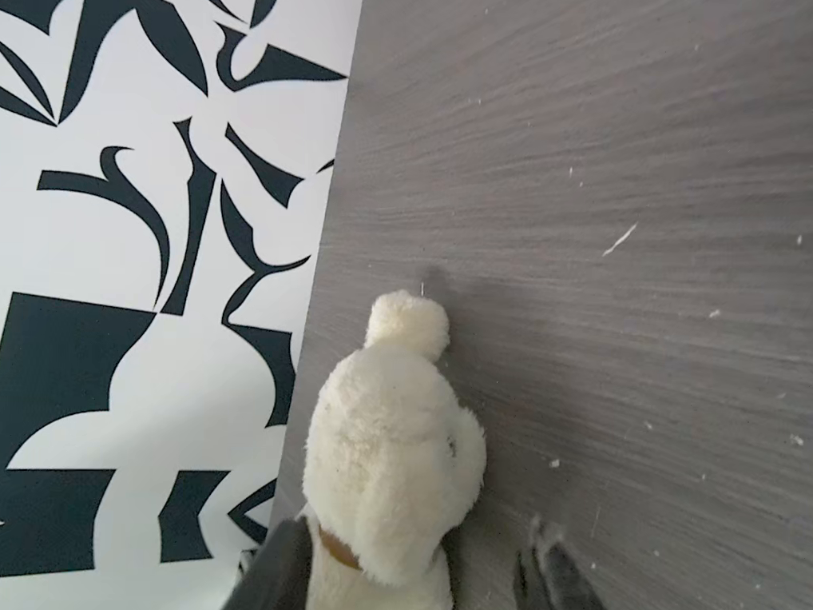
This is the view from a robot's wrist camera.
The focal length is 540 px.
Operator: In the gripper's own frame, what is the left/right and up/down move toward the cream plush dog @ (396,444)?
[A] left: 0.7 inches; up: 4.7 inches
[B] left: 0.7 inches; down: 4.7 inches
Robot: B
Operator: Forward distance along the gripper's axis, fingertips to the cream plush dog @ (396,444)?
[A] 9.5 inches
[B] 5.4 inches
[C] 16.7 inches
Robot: B
